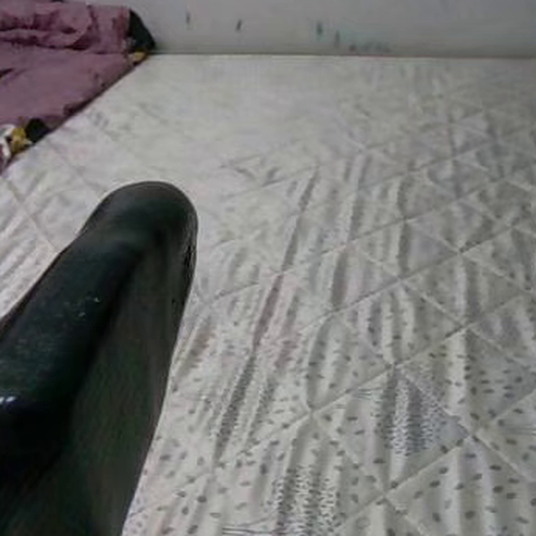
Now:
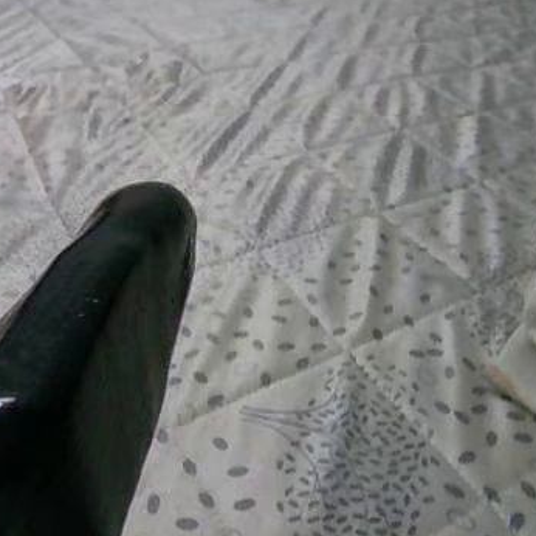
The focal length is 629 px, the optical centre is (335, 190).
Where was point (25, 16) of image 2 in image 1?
[28, 229]
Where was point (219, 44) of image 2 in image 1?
[215, 250]
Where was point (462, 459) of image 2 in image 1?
out of view
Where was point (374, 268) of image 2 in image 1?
out of view
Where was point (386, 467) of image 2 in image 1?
out of view
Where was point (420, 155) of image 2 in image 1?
[416, 398]
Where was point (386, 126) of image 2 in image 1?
[382, 358]
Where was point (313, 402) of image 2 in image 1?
out of view
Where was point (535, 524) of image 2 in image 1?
out of view
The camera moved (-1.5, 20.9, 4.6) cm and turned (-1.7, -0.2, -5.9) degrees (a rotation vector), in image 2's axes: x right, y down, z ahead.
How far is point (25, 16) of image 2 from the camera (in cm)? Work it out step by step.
Match in image 1: (28, 229)
Lens distortion: small
Without the rotation = (28, 229) rotated by (1.7, 0.2, 5.9) degrees = (29, 179)
Disparity in y = 179 − 16 = 163 px
Pixels from centre = 179 − 190 = -11 px
Depth = (focal length × move down − pixels from centre × move ahead) ÷ disparity = (629 × 20.9 − (-11) × 4.6) ÷ 163 = (13146.1 − (-50.6)) ÷ 163 = 13196.7 ÷ 163 = 81.0 cm
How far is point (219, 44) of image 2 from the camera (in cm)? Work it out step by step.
Match in image 1: (215, 250)
Lens distortion: small
Without the rotation = (215, 250) rotated by (1.7, 0.2, 5.9) degrees = (213, 219)
Disparity in y = 219 − 44 = 175 px
Pixels from centre = 219 − 190 = 29 px
Depth = (focal length × move down − pixels from centre × move ahead) ÷ disparity = (629 × 20.9 − 29 × 4.6) ÷ 175 = (13146.1 − 133.4) ÷ 175 = 13012.7 ÷ 175 = 74.4 cm
